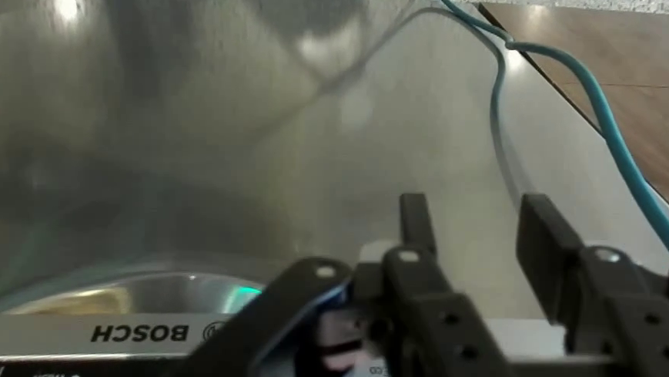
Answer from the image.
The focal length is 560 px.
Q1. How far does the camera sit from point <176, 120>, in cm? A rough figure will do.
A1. about 42 cm

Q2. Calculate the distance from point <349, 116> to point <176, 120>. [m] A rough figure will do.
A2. about 0.13 m

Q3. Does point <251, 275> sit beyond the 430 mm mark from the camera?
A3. no

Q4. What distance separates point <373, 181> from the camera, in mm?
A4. about 366 mm

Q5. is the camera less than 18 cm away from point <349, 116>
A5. no

